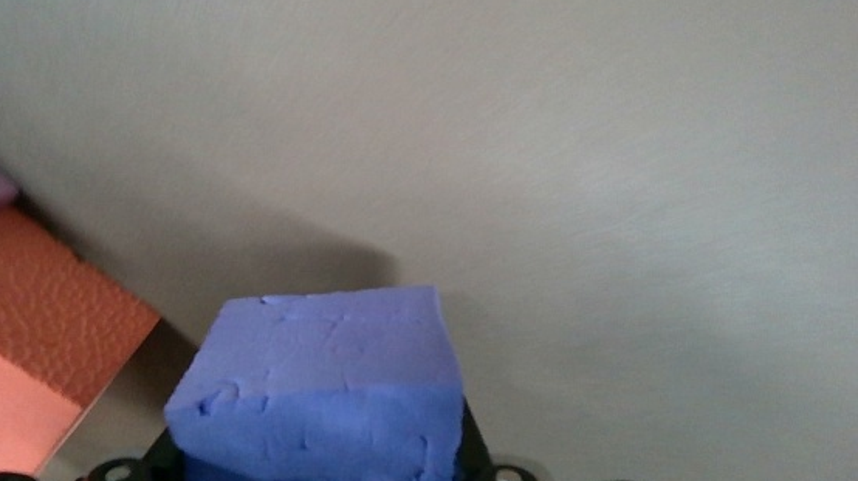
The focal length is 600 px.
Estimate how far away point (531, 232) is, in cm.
19.5
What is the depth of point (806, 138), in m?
0.191
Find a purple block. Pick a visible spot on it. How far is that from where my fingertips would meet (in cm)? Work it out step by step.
Where the fingertips would meet: pixel (329, 439), depth ≈ 16.4 cm
Purple block: pixel (329, 392), depth ≈ 11.9 cm
Forward = object depth - fingertip depth = 11.9 - 16.4 = -4.5 cm
Right of the fingertips ≈ 0.3 cm
Down from the fingertips ≈ -2.7 cm
Distance = √(forward² + right² + down²) = √((-4.5)² + 0.3² + (-2.7)²) = 5.3 cm
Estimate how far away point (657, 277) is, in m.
0.199
